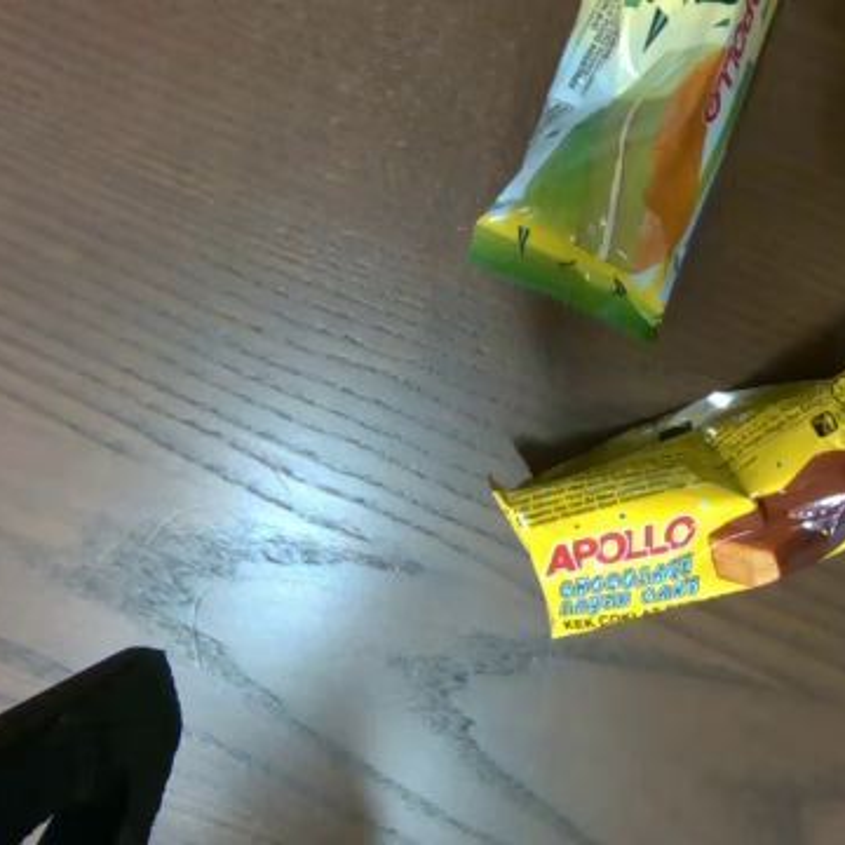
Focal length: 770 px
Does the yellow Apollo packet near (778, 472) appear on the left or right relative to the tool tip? My answer: right.
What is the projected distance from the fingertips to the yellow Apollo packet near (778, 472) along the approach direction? Something like 95 millimetres.
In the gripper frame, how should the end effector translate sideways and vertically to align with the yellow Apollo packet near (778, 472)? Move the gripper 65 millimetres to the right and 23 millimetres down.
